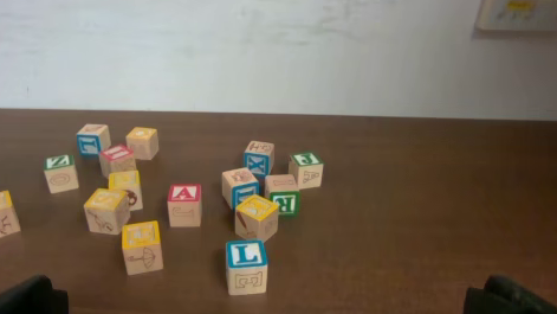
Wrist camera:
Compared with the left side of the image, does the right side show less or more of the yellow block located at (141, 235)?
less
Would tapping the yellow block located at (141, 235) from the left move it closer to the middle of the image?
yes
